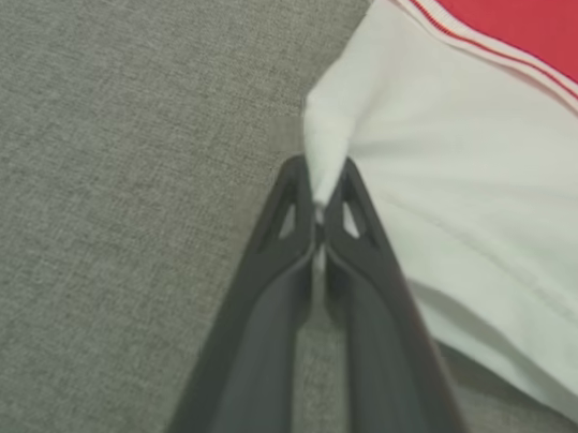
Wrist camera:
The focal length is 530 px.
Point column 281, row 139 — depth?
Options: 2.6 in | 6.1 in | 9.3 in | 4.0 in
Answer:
6.1 in
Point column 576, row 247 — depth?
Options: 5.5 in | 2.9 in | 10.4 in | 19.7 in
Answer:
5.5 in
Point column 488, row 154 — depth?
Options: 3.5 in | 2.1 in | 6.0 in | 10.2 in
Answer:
6.0 in
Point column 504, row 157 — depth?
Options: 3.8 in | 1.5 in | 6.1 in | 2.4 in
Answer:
6.1 in
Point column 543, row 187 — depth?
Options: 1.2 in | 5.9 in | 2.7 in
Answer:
5.9 in
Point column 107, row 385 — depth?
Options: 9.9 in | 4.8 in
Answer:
4.8 in
